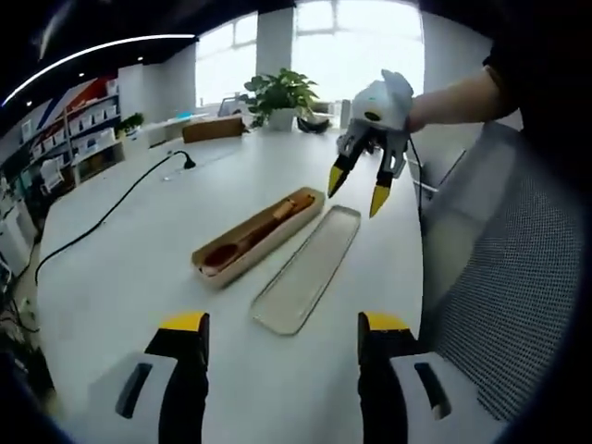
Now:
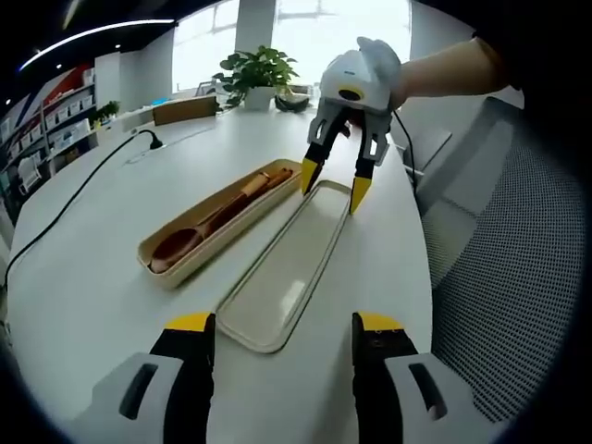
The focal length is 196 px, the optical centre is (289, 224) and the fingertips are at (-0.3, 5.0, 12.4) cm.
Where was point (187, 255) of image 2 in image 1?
[231, 264]
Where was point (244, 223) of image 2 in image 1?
[274, 241]
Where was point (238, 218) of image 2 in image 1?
[270, 237]
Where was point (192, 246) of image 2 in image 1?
[235, 258]
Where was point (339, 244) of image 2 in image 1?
[348, 255]
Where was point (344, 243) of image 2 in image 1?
[353, 254]
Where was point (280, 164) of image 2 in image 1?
[305, 191]
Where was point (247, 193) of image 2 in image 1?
[277, 217]
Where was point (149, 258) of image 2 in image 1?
[199, 264]
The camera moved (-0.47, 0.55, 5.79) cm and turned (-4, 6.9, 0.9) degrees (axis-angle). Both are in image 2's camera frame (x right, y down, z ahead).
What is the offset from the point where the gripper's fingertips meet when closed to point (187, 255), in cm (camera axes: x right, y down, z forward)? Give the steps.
Same point in image 1: (231, 264)
Lens distortion: too large to triangulate
Estimated depth ≈ 14.1 cm
Right of the camera ≈ -8.2 cm
Down from the camera ≈ 2.5 cm
From the fingertips = (right, down, depth) − fingertips = (-8.2, 2.5, 14.1) − (-0.3, 5.0, 12.4) = (-7.9, -2.5, 1.7) cm
Between the fingers? no
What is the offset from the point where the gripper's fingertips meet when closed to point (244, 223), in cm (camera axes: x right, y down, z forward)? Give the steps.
Same point in image 1: (274, 241)
Lens distortion: small
Without the rotation = (274, 241) rotated by (4, -6.9, -0.9) degrees = (250, 228)
Shift in x = 250 − 244 = 6 px, too small to triangulate
Estimated depth ≈ 19.4 cm
Right of the camera = (x − centre x) × depth / focal length = (244 − 289) × 19.4 / 196 = -4.5 cm
Down from the camera = (y − centre y) × depth / focal length = (223 − 224) × 19.4 / 196 = -0.1 cm
From the fingertips = (right, down, depth) − fingertips = (-4.5, -0.1, 19.4) − (-0.3, 5.0, 12.4) = (-4.2, -5.1, 7.0) cm
Between the fingers? no
